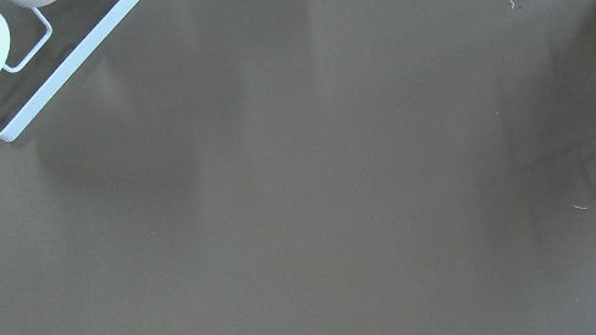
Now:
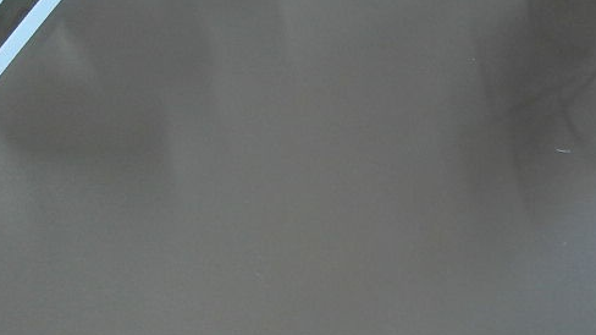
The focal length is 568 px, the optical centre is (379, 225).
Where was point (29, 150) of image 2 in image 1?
[66, 179]
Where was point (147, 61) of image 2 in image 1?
[183, 99]
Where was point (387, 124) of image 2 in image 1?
[409, 171]
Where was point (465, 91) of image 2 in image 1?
[487, 143]
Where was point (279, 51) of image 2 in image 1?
[309, 96]
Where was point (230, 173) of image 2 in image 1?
[255, 211]
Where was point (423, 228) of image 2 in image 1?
[438, 275]
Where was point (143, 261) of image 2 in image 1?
[167, 292]
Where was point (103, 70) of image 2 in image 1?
[141, 105]
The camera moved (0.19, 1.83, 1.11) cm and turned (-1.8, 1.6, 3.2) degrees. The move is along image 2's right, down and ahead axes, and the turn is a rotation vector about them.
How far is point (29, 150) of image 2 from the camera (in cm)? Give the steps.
Match in image 1: (66, 179)
Lens distortion: small
Corrected for the turn = (66, 179) rotated by (1.8, -1.6, -3.2) degrees = (42, 178)
Shift in y = 178 − 150 = 28 px
Pixels from centre = 178 − 225 = -47 px
Depth = (focal length × move down − pixels from centre × move ahead) ÷ shift = (568 × 1.83 − (-47) × 1.11) ÷ 28 = (1039.44 − (-52.17)) ÷ 28 = 1091.61 ÷ 28 = 39.0 cm
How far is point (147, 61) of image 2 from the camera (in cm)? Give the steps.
Match in image 1: (183, 99)
Lens distortion: small
Corrected for the turn = (183, 99) rotated by (1.8, -1.6, -3.2) degrees = (156, 91)
Shift in y = 91 − 61 = 30 px
Pixels from centre = 91 − 225 = -134 px
Depth = (focal length × move down − pixels from centre × move ahead) ÷ shift = (568 × 1.83 − (-134) × 1.11) ÷ 30 = (1039.44 − (-148.74)) ÷ 30 = 1188.18 ÷ 30 = 39.6 cm
